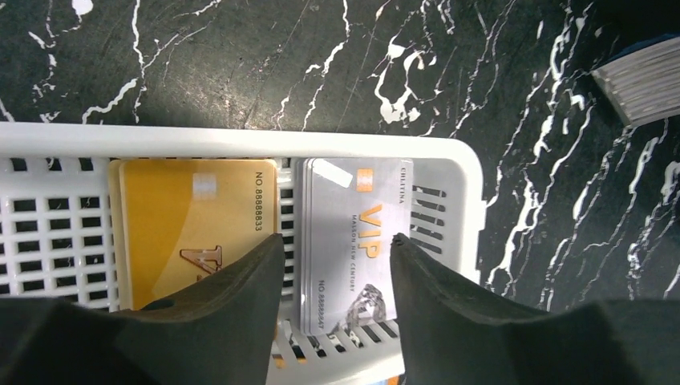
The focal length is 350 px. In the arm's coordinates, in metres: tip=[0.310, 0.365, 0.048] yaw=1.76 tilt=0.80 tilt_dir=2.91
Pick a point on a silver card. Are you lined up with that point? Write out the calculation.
Silver card: at (353, 233)
Going straight down, the gripper lands at: (325, 233)
Offset right in the picture ≈ 0.014 m
Offset up in the picture ≈ -0.002 m
Picture right, in the arm's axes = (cos(yaw), sin(yaw)) = (cos(1.76), sin(1.76)) = (-0.188, 0.982)
Picture up, in the arm's axes = (-sin(yaw), cos(yaw)) = (-0.982, -0.188)
Move = offset right · picture right + offset up · picture up = 0.014 · (-0.188, 0.982) + (-0.002) · (-0.982, -0.188) = (-0.001, 0.014) m
Goal = tip + move = (0.310, 0.365) + (-0.001, 0.014) = (0.309, 0.379) m
Distance to move = √((-0.001)² + 0.014²) = 0.014 m
Lined up (within 0.02 m)? 0.014 < 0.02, so yes
